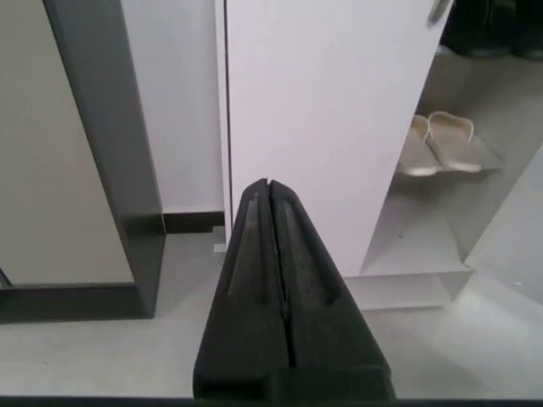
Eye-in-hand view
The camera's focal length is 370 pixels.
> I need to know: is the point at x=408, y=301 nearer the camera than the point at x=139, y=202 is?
No
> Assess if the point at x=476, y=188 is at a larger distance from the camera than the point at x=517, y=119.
Yes
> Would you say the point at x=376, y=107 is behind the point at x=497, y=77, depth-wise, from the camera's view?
No
